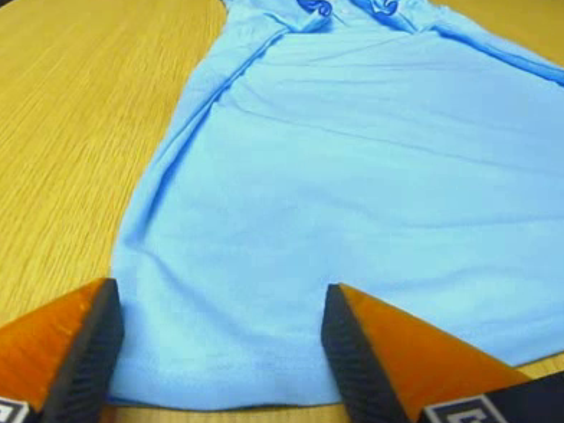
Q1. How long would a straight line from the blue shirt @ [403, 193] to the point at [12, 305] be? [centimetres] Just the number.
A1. 18.1

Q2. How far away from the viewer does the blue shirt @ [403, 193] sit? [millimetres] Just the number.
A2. 218

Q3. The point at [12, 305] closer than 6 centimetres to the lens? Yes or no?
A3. no

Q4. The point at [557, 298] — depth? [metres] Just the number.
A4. 0.167

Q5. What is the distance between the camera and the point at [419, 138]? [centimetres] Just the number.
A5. 25.5

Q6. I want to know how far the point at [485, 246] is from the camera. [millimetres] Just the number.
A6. 191

